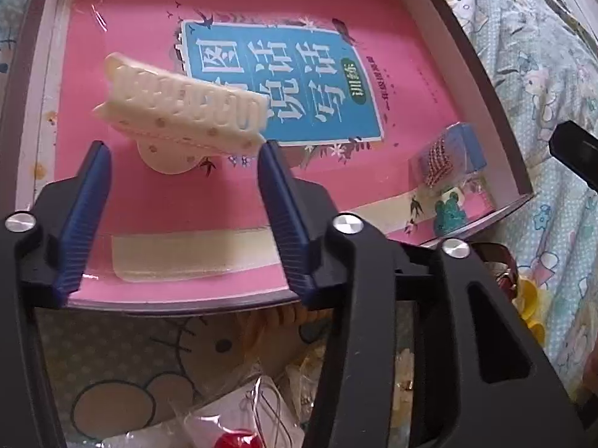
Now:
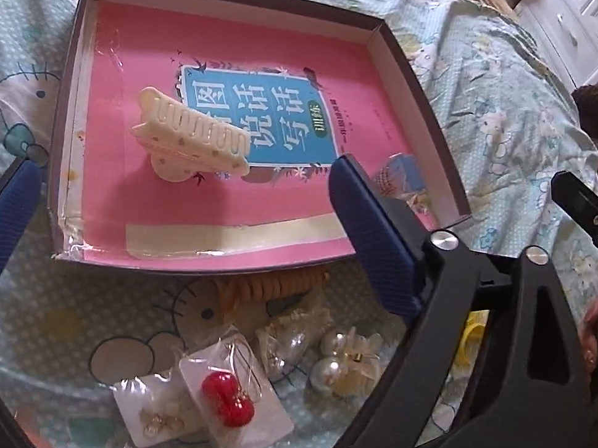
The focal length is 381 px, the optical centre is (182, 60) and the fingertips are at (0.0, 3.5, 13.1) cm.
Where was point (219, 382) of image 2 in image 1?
[236, 445]
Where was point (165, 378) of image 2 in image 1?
[168, 431]
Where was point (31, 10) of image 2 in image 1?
out of view
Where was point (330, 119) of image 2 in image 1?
[369, 81]
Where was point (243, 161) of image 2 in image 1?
[258, 139]
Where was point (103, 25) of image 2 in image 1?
out of view
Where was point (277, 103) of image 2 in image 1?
[304, 62]
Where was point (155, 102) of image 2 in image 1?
[119, 73]
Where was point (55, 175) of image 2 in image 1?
[7, 174]
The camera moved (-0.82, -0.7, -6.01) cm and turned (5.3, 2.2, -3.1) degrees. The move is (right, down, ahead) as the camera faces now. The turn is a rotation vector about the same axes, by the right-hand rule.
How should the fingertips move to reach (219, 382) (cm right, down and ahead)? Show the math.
Same point in image 1: (236, 445)
Lens distortion: too large to triangulate
Depth ~ 12.4 cm
Right of the camera ~ 1.7 cm
Down from the camera ~ 14.4 cm
Offset = (right, down, depth) - fingertips = (1.7, 14.4, 12.4) - (0.0, 3.5, 13.1) = (1.7, 10.9, -0.7) cm
If I closed now, would that point be between the fingertips? no
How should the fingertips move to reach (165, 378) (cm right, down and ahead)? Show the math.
Same point in image 1: (168, 431)
Lens distortion: too large to triangulate
Depth ~ 14.1 cm
Right of the camera ~ -0.8 cm
Down from the camera ~ 15.9 cm
Offset = (right, down, depth) - fingertips = (-0.8, 15.9, 14.1) - (0.0, 3.5, 13.1) = (-0.8, 12.4, 1.0) cm
If I closed now, would that point be between the fingertips? no
